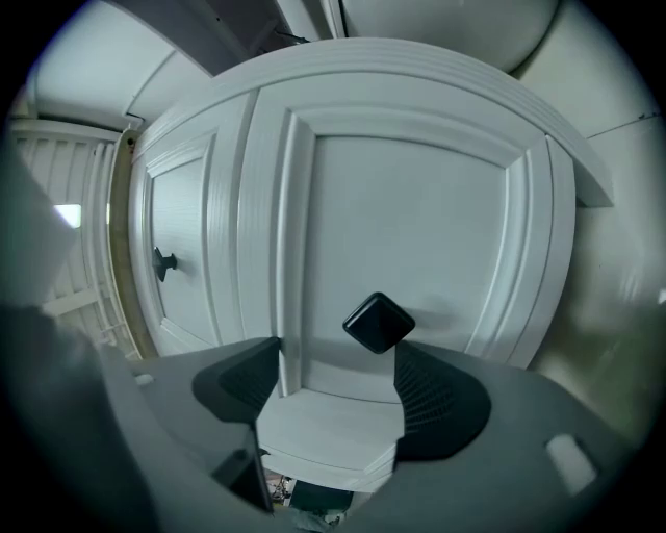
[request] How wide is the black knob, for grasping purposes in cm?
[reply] roughly 2.8 cm
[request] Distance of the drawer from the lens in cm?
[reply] roughly 7.3 cm
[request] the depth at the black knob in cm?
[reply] roughly 7.8 cm
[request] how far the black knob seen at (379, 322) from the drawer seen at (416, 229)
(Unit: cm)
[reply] roughly 5.1 cm
